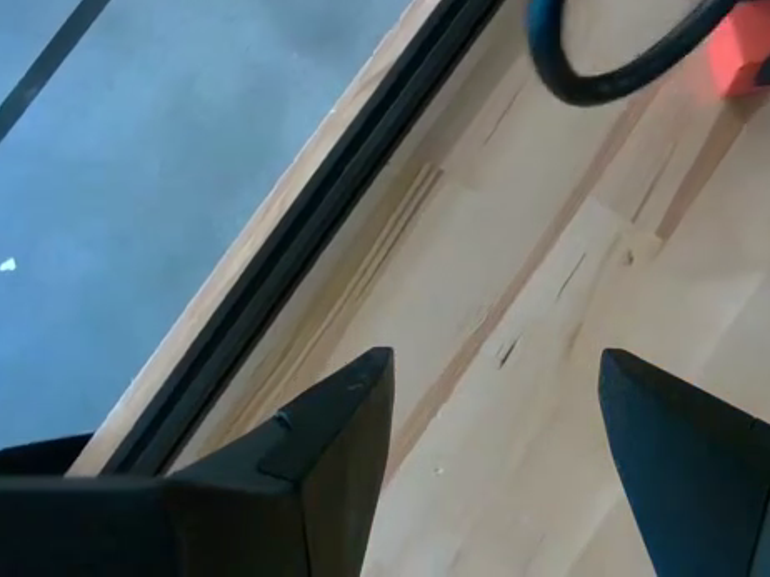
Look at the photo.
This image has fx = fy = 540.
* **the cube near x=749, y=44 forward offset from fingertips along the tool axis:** 16.4 centimeters.
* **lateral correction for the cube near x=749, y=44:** Right.
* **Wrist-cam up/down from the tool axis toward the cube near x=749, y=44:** Up.
